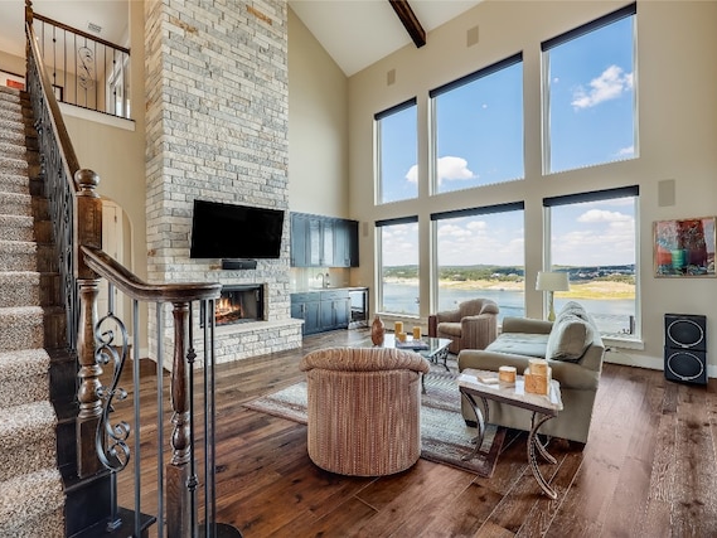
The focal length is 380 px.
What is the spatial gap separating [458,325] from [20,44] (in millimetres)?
9373

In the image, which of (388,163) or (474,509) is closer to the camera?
(474,509)

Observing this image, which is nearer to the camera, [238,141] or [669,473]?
[669,473]

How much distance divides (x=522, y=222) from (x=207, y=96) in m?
5.22

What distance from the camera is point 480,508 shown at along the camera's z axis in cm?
209

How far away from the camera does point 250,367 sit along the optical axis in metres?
5.07

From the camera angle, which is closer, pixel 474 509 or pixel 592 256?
pixel 474 509

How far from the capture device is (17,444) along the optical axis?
1.40 metres

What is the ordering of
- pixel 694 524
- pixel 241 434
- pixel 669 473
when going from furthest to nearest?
pixel 241 434
pixel 669 473
pixel 694 524

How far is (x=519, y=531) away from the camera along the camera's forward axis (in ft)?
6.28

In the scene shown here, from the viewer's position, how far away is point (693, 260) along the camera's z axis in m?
4.46

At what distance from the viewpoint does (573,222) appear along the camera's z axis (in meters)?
5.54

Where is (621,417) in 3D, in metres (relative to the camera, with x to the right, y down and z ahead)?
(2.37, 1.34, 3.32)

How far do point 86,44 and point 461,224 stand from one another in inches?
292

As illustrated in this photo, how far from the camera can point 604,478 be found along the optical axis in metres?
2.37

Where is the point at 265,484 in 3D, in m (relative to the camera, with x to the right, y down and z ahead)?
(-0.58, 1.34, 2.37)

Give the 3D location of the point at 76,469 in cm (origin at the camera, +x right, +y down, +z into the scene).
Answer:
(-109, 77, 149)

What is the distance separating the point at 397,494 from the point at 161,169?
16.1 ft

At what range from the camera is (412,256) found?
7.69m

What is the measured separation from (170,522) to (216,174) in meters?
5.16

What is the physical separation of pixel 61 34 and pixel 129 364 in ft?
20.8

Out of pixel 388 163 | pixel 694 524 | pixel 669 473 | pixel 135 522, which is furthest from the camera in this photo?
pixel 388 163

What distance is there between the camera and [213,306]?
4.57 feet
